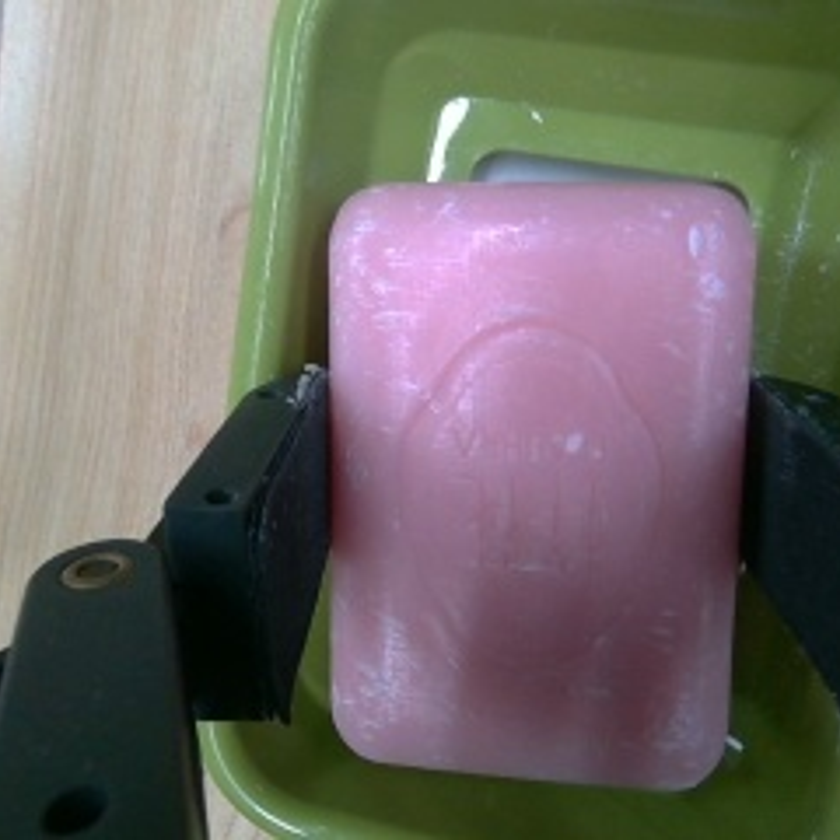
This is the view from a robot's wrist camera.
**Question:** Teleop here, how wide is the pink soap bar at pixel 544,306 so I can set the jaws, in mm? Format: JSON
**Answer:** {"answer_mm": 43}

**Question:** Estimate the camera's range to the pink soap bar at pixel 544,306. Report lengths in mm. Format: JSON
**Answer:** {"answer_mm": 77}

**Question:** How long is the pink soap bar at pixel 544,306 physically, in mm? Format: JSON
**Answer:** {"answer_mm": 63}

